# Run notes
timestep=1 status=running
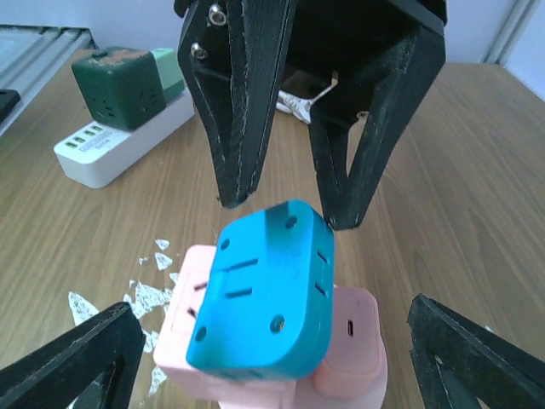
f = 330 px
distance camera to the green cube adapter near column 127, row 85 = 29.4 centimetres
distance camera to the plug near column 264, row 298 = 11.3 centimetres
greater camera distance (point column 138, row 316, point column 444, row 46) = Point column 138, row 316
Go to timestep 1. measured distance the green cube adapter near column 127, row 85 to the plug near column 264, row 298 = 26.1 centimetres
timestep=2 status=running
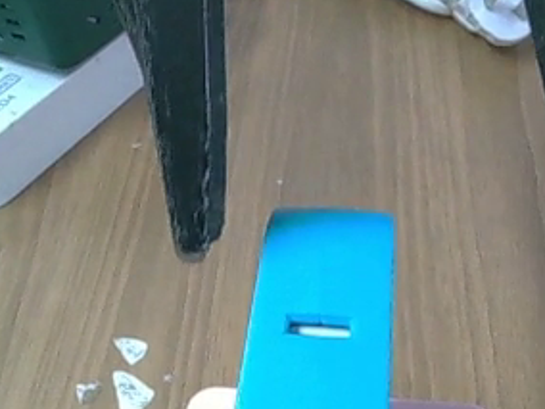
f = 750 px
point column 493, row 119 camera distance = 32.7 centimetres
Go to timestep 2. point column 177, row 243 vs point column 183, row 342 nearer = Point column 177, row 243
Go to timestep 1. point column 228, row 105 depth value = 13.1 centimetres
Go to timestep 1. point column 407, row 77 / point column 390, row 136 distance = 2.2 centimetres
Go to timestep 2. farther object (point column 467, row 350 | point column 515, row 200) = Point column 515, row 200
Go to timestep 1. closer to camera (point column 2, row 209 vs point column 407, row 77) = Point column 407, row 77
